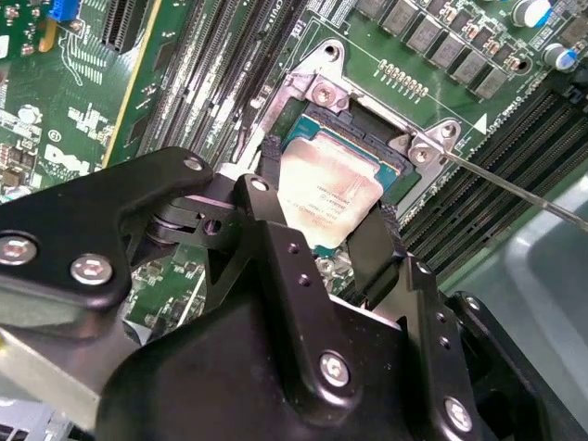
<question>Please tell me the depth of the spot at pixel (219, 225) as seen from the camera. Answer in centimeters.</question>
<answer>10.7 cm</answer>
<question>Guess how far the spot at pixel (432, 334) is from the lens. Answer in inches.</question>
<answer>3.4 in</answer>
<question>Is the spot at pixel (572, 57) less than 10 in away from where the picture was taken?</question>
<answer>yep</answer>
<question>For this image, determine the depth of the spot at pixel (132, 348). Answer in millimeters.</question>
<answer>63 mm</answer>
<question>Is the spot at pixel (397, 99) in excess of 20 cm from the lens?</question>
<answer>nope</answer>
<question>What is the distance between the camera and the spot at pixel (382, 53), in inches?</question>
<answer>5.1 in</answer>
